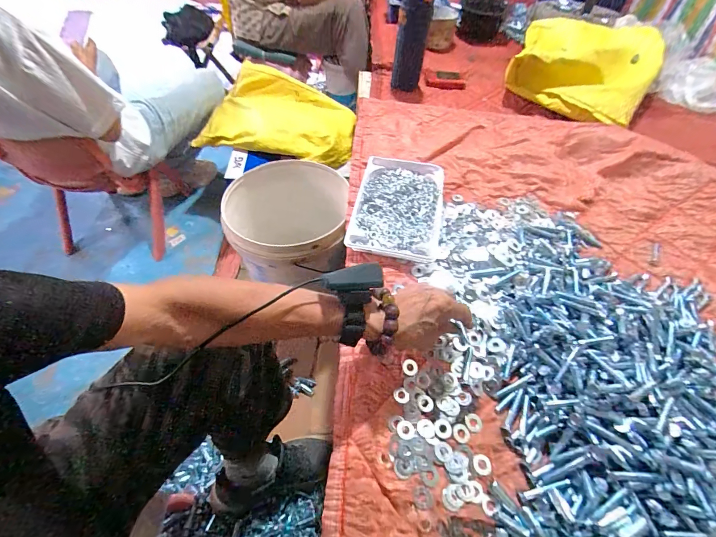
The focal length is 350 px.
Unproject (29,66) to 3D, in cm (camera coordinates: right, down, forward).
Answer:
(-55.8, -34.4, 57.7)

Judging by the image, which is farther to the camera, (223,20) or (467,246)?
(223,20)

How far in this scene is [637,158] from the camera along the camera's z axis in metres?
0.68

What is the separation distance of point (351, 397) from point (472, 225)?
362 millimetres

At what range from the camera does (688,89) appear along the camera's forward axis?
0.87 m

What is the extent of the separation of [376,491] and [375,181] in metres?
0.51

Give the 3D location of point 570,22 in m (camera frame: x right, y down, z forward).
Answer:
(0.574, -0.666, 0.933)

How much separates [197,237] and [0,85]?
0.62m

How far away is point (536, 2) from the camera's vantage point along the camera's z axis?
3.789 feet

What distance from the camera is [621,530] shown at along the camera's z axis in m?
0.34

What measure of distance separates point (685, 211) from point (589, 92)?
0.33m

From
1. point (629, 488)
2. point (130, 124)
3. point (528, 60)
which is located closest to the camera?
point (629, 488)

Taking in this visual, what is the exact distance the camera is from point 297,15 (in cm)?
104.9

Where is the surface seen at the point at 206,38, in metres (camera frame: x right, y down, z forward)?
(-0.527, -0.799, 1.182)

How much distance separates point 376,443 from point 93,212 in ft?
3.99

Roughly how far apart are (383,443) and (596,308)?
0.34 metres

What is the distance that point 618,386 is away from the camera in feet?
1.31

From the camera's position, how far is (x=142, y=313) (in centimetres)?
31.3

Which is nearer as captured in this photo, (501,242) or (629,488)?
(629,488)

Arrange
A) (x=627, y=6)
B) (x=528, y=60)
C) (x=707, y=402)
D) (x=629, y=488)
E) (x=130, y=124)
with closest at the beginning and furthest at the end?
1. (x=629, y=488)
2. (x=707, y=402)
3. (x=528, y=60)
4. (x=130, y=124)
5. (x=627, y=6)

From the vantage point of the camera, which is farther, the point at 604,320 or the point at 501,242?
the point at 501,242

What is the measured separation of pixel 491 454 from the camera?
1.367ft

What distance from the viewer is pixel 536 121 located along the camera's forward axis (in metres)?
0.79
